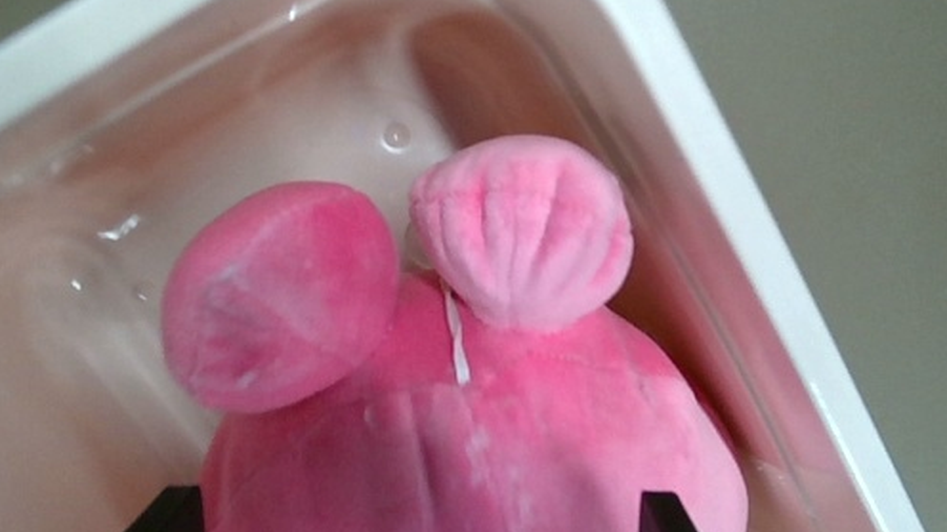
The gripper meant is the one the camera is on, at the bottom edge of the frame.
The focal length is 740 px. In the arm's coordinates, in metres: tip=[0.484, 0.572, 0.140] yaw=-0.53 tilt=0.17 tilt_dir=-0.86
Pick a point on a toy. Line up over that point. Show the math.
Toy: pixel (441, 443)
Going straight down, the gripper lands at: (424, 487)
Offset right in the picture ~ 0.005 m
Offset up in the picture ~ 0.010 m
Picture right, in the arm's axes = (cos(yaw), sin(yaw)) = (cos(-0.53), sin(-0.53)) = (0.863, -0.506)
Picture up, in the arm's axes = (-sin(yaw), cos(yaw)) = (0.506, 0.863)
Move = offset right * picture right + offset up * picture up = 0.005 * (0.863, -0.506) + 0.010 * (0.506, 0.863) = (0.009, 0.006) m
Target = tip + move = (0.484, 0.572) + (0.009, 0.006) = (0.493, 0.578) m
Length of the move = sqrt(0.009**2 + 0.006**2) = 0.011 m
Lined up before the move (within 0.02 m)? 0.011 < 0.02, so yes
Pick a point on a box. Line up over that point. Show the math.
Box: pixel (394, 8)
Going straight down, the gripper lands at: (424, 487)
Offset right in the picture ~ -0.001 m
Offset up in the picture ~ 0.116 m
Picture right, in the arm's axes = (cos(yaw), sin(yaw)) = (cos(-0.53), sin(-0.53)) = (0.863, -0.506)
Picture up, in the arm's axes = (-sin(yaw), cos(yaw)) = (0.506, 0.863)
Move = offset right * picture right + offset up * picture up = -0.001 * (0.863, -0.506) + 0.116 * (0.506, 0.863) = (0.058, 0.101) m
Target = tip + move = (0.484, 0.572) + (0.058, 0.101) = (0.542, 0.673) m
Length of the move = sqrt(0.058**2 + 0.101**2) = 0.116 m
Lined up before the move (within 0.02 m)? 0.116 >= 0.02, so no
